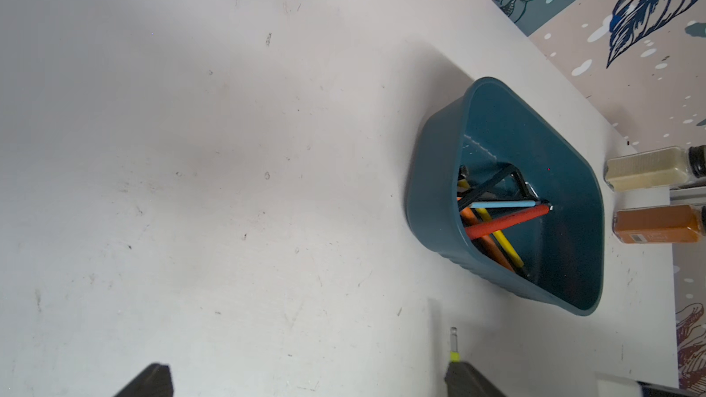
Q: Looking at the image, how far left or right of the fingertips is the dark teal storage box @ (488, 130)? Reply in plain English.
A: Taken left-right from the claw, the dark teal storage box is located 19.2 centimetres right.
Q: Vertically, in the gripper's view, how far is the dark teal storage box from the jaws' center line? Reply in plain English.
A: Aligning the fingers with the dark teal storage box, as seen in the wrist camera, takes a vertical move of 1.0 centimetres up.
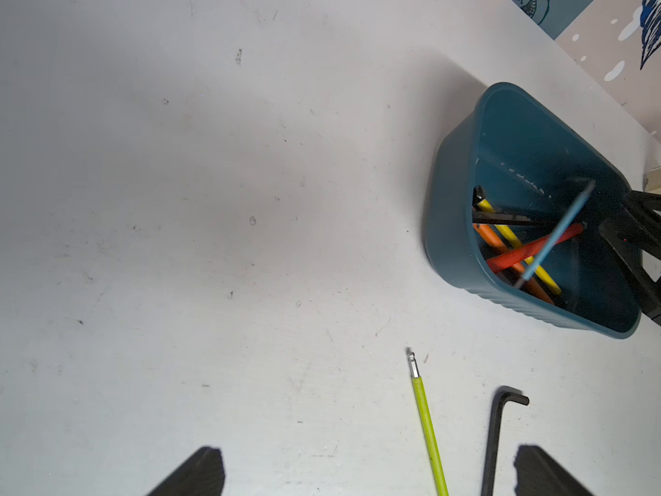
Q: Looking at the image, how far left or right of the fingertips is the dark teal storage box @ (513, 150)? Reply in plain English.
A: Taken left-right from the claw, the dark teal storage box is located 14.0 centimetres right.
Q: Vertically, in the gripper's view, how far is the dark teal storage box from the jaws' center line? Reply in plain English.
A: Aligning the fingers with the dark teal storage box, as seen in the wrist camera, takes a vertical move of 5.1 centimetres up.
